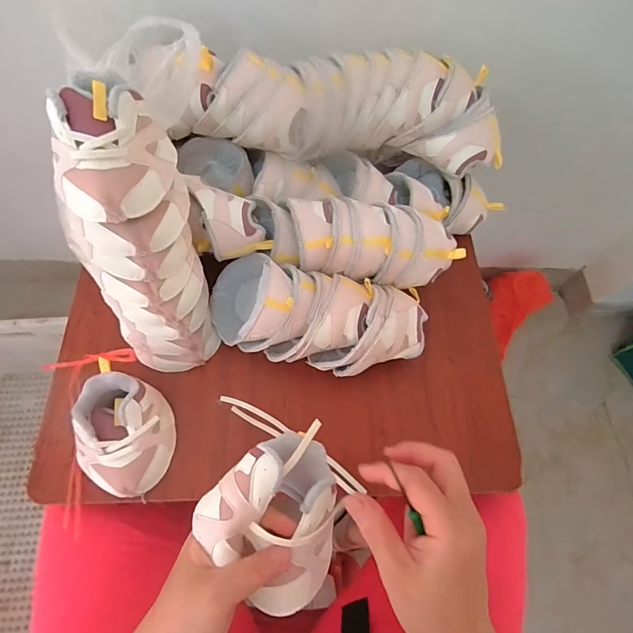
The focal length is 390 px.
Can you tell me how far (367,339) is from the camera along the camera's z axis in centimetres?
44.2

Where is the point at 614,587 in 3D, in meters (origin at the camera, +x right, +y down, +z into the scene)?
(0.708, 0.645, 0.922)

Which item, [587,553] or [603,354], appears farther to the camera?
[603,354]

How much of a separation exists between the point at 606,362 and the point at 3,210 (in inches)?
74.44

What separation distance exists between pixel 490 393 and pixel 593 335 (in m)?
0.877

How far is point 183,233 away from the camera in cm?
41.2

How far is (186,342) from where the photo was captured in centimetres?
45.5

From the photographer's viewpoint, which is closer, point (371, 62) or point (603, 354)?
point (371, 62)

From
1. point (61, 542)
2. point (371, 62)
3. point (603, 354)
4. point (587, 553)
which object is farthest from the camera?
point (603, 354)

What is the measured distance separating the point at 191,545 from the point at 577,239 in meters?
1.223

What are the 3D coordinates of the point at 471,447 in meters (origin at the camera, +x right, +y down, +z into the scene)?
(0.191, 0.162, 0.479)

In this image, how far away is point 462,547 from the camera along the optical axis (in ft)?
0.813

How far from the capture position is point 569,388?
118.5cm

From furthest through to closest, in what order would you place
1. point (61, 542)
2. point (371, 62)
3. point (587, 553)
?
point (587, 553), point (371, 62), point (61, 542)

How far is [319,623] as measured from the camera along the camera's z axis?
45.4cm

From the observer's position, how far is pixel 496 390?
0.507m

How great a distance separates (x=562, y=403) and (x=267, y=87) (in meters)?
1.211

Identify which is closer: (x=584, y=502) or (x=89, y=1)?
(x=89, y=1)

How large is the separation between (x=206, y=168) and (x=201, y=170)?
0.039ft

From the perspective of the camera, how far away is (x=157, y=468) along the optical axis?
442mm

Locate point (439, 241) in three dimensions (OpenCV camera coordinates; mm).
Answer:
(150, -91, 470)

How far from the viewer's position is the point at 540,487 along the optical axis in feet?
3.544

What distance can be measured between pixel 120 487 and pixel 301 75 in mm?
525
